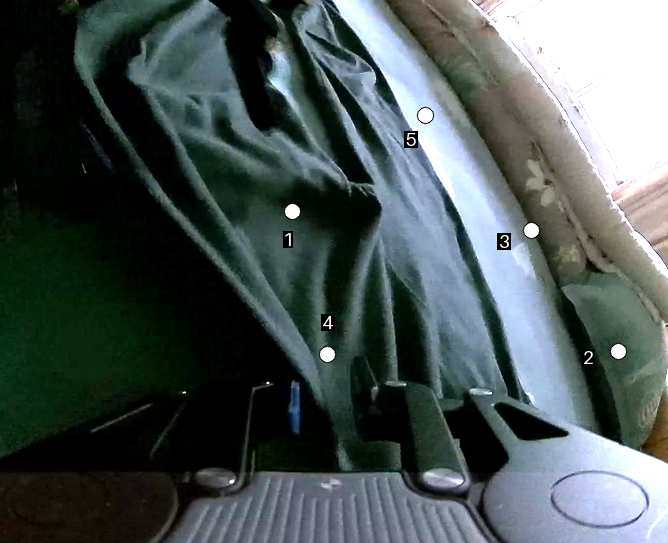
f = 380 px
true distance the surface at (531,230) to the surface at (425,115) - 42.8 cm
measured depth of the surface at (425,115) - 55.2 cm
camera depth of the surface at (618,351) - 63.6 cm
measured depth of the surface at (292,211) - 22.1 cm
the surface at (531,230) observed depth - 80.5 cm
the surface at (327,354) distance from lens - 19.4 cm
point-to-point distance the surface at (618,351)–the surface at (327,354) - 75.8 cm
